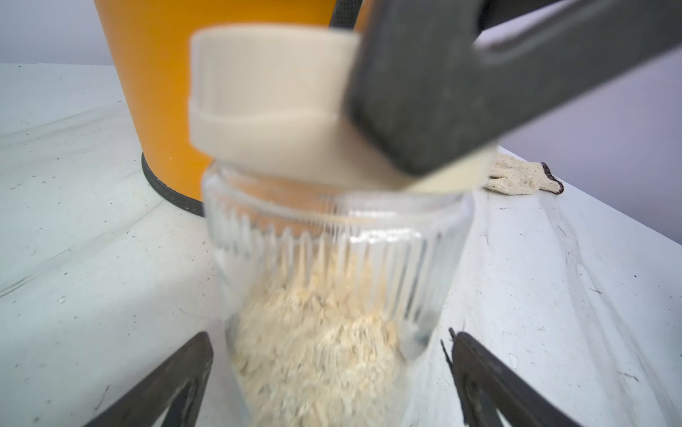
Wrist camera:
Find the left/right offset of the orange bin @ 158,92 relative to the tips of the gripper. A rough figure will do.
left: 119 millimeters
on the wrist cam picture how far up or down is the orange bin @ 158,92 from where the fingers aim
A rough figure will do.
up: 82 millimeters
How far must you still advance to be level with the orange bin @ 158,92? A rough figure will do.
~115 millimeters
